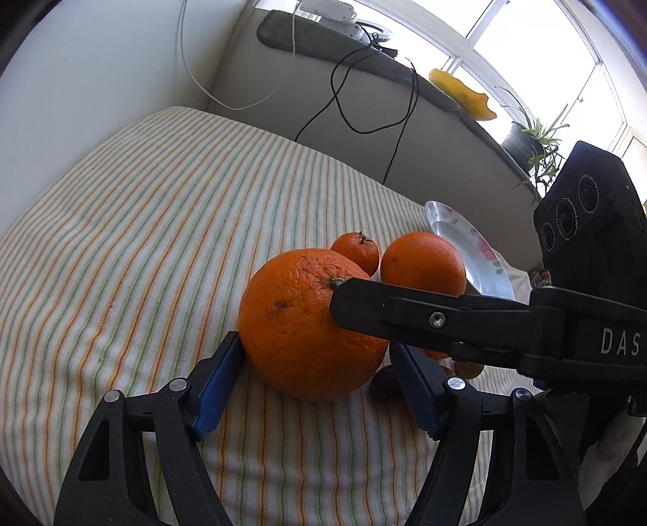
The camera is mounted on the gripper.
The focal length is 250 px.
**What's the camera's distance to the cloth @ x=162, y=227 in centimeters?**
roughly 14.0 centimeters

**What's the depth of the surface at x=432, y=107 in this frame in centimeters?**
roughly 38.9 centimeters

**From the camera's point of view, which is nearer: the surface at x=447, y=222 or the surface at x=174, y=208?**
the surface at x=174, y=208

